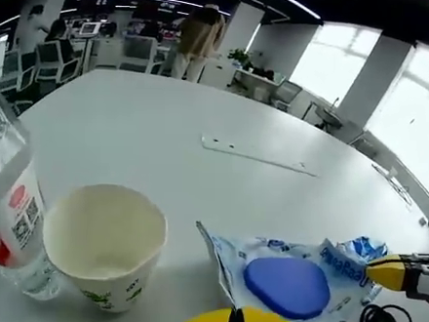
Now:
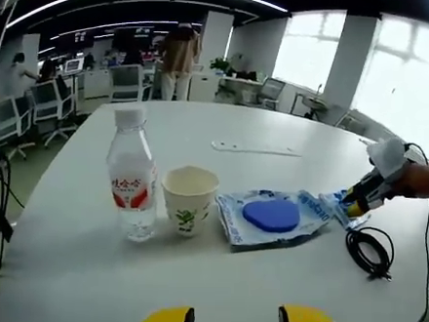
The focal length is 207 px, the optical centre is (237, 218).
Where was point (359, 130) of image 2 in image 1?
[370, 153]
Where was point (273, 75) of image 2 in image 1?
[291, 78]
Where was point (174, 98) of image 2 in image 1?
[182, 79]
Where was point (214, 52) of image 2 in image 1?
[236, 43]
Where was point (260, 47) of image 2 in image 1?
[284, 49]
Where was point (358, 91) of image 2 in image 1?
[375, 113]
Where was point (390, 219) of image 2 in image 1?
hidden
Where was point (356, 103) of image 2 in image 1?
[371, 125]
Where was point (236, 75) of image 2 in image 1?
[252, 70]
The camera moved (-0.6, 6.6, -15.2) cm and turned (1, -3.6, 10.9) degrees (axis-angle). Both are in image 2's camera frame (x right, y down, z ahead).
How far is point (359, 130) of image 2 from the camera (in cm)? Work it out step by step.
In image 1: (370, 153)
Lens distortion: too large to triangulate
Depth ~ 213.1 cm
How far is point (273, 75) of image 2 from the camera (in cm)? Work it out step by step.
In image 1: (291, 78)
Lens distortion: too large to triangulate
Depth ~ 376.5 cm
